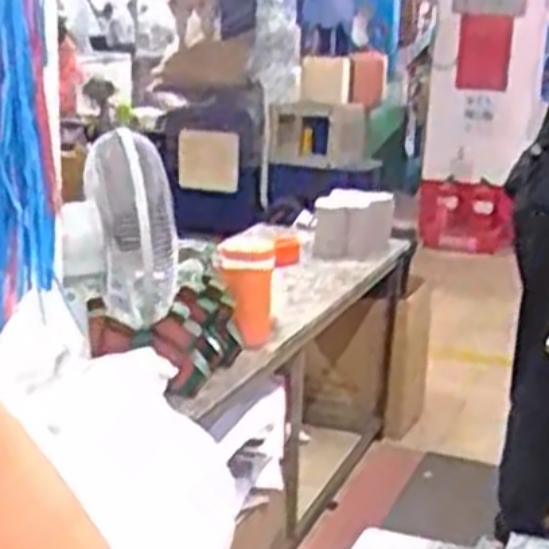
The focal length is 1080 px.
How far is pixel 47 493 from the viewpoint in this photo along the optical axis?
1.573 ft

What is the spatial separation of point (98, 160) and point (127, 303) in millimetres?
282

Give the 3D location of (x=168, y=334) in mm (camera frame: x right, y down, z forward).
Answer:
(-211, 120, 2157)

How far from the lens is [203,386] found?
7.055ft

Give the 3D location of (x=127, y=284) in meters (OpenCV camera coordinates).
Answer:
(-0.277, 0.020, 2.035)

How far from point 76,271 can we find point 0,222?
51.9 centimetres

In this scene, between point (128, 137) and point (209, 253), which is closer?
point (128, 137)

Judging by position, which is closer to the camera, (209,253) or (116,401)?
(116,401)

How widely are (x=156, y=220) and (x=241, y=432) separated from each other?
0.978 metres

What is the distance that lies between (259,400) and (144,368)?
40.92 inches

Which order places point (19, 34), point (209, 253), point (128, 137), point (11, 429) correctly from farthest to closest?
point (209, 253), point (128, 137), point (19, 34), point (11, 429)

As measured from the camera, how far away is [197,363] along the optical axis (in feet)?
7.194

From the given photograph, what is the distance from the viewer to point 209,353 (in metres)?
2.268

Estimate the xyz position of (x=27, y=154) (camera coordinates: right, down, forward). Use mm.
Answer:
(-346, -168, 1531)

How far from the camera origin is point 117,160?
6.191 feet

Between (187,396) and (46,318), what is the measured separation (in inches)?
25.99

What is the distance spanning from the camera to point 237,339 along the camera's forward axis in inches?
95.36

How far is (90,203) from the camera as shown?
1954 mm

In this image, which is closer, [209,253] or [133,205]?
[133,205]

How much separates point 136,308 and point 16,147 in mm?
591

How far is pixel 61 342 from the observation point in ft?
5.235

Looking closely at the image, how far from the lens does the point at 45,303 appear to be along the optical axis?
1562 millimetres

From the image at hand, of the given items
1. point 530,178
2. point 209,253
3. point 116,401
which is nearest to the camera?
point 116,401
